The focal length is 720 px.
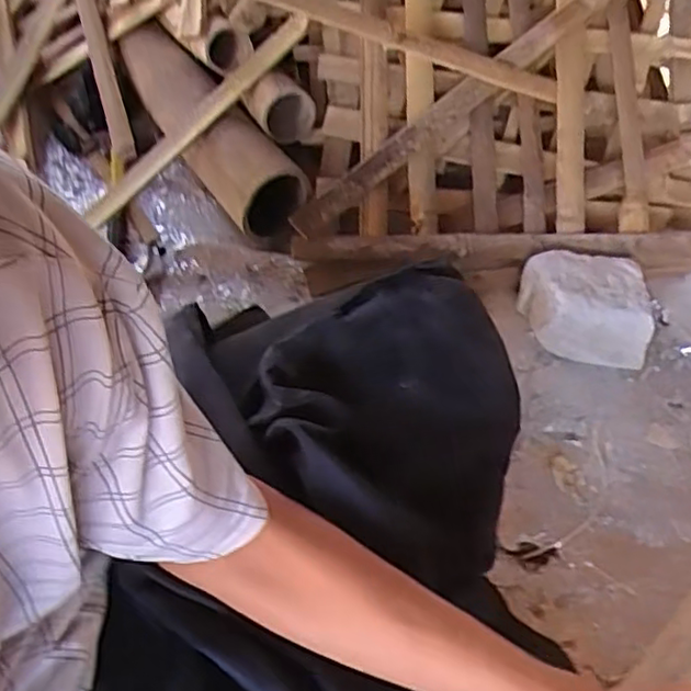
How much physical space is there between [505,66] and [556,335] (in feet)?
1.186

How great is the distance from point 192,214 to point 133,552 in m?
0.614

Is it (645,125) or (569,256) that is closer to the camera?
(569,256)

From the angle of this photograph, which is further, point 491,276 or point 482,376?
point 491,276

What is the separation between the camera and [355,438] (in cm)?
53.5

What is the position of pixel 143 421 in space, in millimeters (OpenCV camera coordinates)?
(-90, 34, 320)

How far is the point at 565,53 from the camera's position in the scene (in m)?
0.949

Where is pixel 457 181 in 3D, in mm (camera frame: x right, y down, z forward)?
(146, -213, 936)

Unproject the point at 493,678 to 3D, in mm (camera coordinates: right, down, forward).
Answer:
(91, 206, 445)

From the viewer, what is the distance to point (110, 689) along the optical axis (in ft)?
1.502

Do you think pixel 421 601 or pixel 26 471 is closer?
pixel 26 471

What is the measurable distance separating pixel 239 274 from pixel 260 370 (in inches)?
13.10

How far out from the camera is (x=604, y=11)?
3.250 ft

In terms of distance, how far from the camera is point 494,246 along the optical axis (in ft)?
2.815

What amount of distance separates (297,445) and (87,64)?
2.402 ft

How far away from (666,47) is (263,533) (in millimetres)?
897

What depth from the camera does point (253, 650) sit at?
0.464 meters

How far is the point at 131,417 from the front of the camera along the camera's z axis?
311mm

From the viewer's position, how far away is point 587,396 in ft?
2.645

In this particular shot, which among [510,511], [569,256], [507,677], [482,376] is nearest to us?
[507,677]

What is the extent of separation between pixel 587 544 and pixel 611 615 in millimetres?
67

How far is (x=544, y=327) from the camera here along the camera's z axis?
0.818 meters

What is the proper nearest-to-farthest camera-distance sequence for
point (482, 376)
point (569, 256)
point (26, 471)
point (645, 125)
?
point (26, 471) → point (482, 376) → point (569, 256) → point (645, 125)
